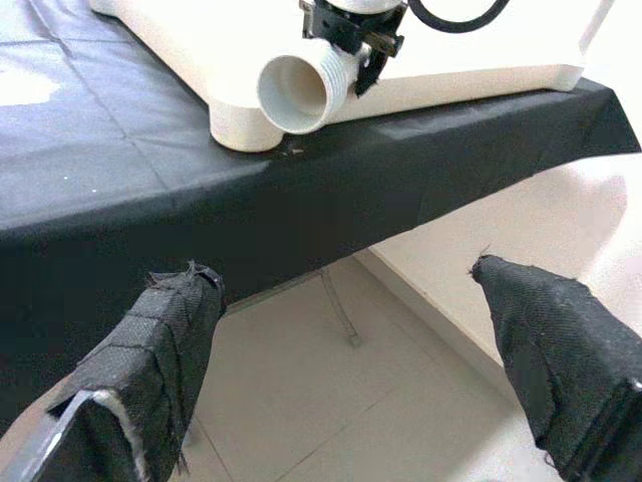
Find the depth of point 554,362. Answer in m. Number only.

0.073

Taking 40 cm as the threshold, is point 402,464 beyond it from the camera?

yes

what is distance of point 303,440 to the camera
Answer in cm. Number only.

82.0

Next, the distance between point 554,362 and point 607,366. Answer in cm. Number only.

1.1

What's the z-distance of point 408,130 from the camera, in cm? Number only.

38.0

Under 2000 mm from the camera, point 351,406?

yes

